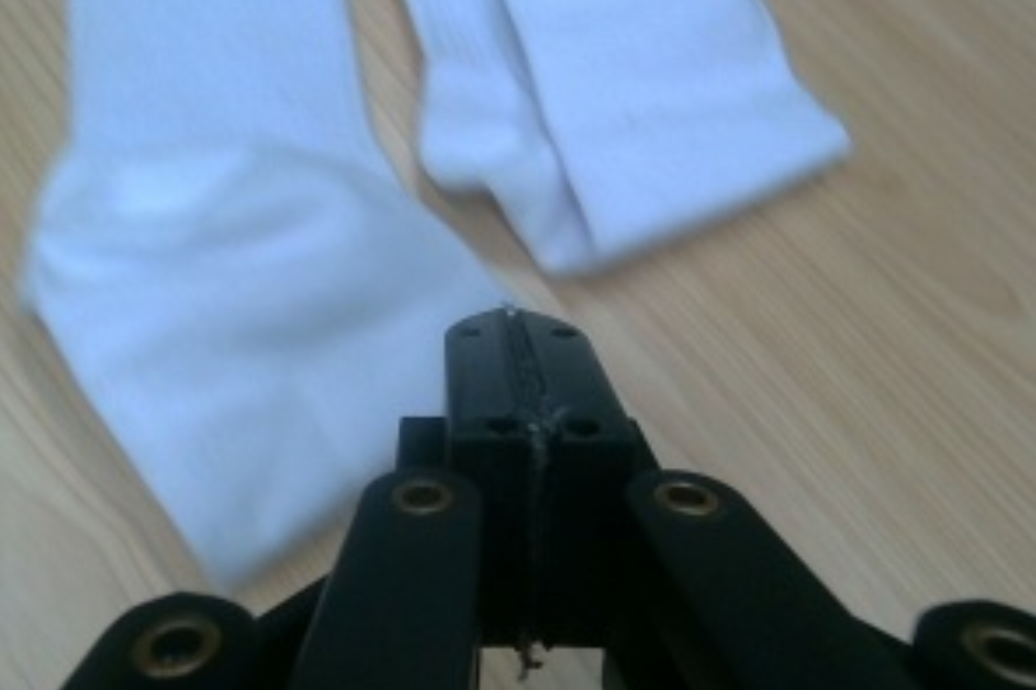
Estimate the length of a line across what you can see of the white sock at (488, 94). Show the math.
True size ≈ 2.9 cm
Endpoints: (420, 113), (531, 83)
Apparent size = sqrt((531 - 420)^2 + (113 - 83)^2) = 115 px
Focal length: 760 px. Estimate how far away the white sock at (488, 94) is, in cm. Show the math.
Depth = focal length * true size / apparent size = 760 * 2.9 / 115 = 19.2 cm
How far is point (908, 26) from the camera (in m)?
0.232
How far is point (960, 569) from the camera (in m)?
0.166
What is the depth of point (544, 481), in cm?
7.9
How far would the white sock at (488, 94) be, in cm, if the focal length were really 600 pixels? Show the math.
Depth = focal length * true size / apparent size = 600 * 2.9 / 115 = 15.1 cm
